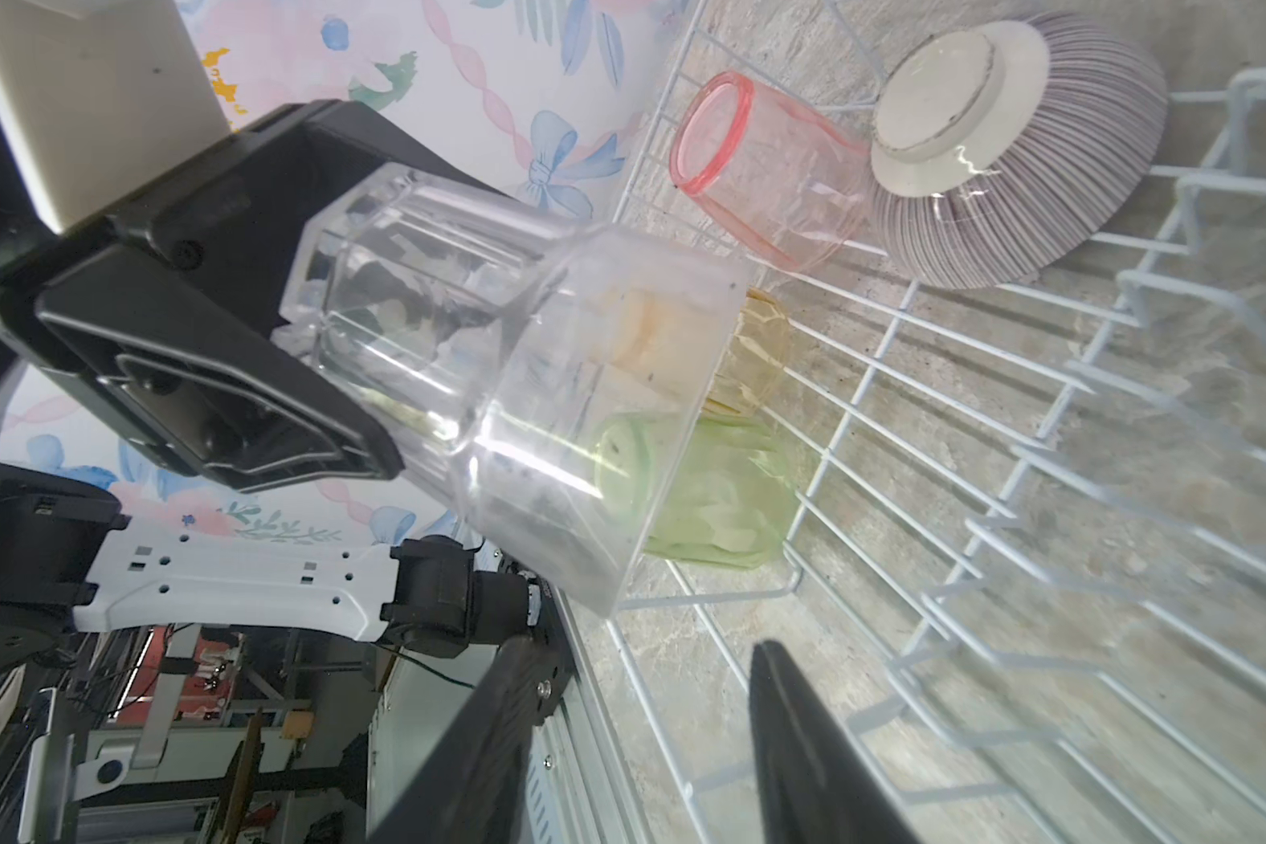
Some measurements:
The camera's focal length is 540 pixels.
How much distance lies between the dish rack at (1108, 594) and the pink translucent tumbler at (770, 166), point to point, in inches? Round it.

9 in.

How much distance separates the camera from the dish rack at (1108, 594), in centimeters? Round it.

19 cm.

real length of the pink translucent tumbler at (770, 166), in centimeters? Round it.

11 cm.

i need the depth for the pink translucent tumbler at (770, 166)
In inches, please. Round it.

11 in.

